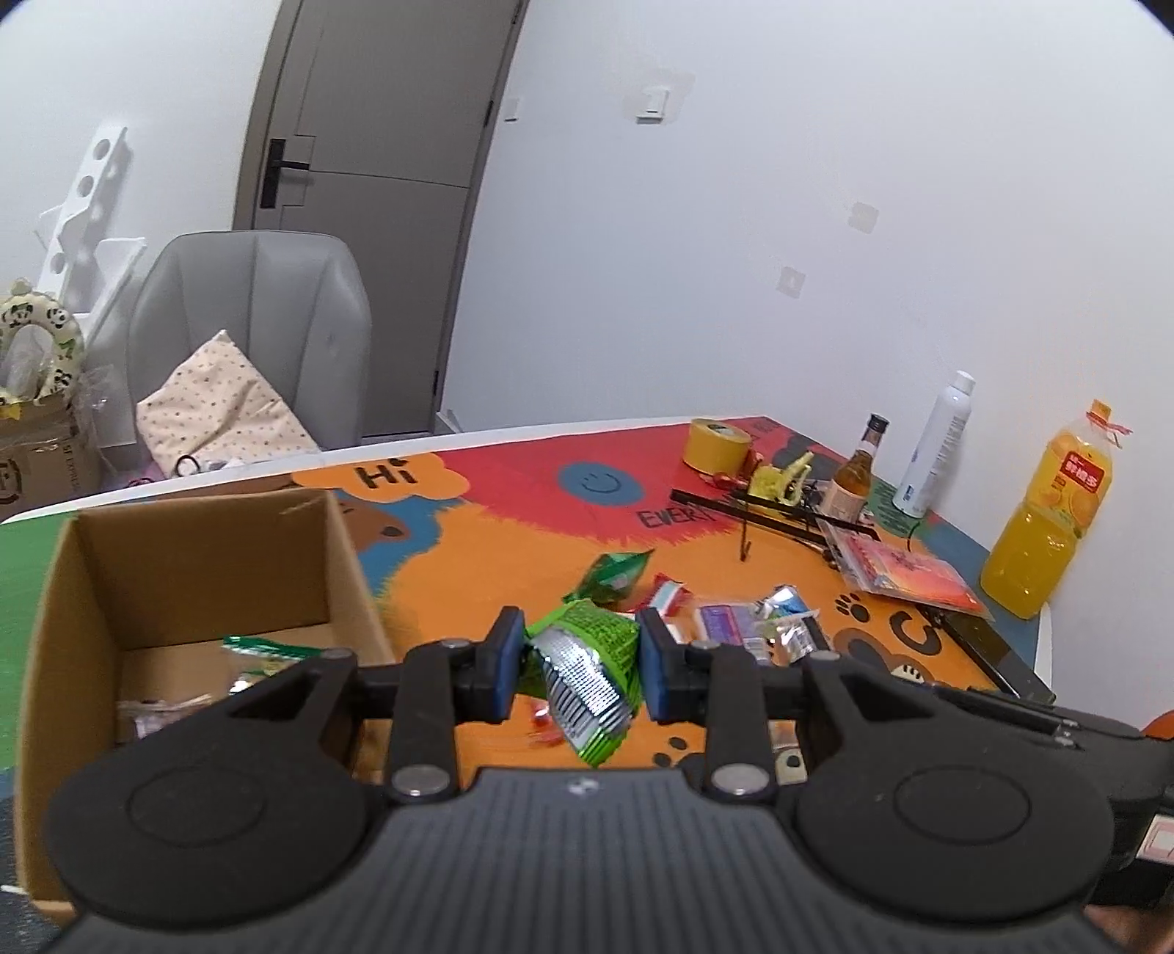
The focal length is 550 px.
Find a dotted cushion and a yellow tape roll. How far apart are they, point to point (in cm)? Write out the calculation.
Dotted cushion: pixel (219, 411), depth ≈ 78.1 cm
Yellow tape roll: pixel (715, 445), depth ≈ 64.9 cm
Difference in the image plane ≈ 78.6 cm
Depth difference = 78.1 − 64.9 = 13.2 cm
Straight-line distance = √(difference in the image plane² + depth difference²) = √(78.6² + 13.2²) = 79.7 cm
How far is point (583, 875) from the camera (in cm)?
4.5
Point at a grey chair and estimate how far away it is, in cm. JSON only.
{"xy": [250, 323], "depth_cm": 84.9}
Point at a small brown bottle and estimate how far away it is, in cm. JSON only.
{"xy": [855, 478], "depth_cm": 59.4}
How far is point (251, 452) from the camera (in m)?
0.810
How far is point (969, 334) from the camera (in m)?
0.702
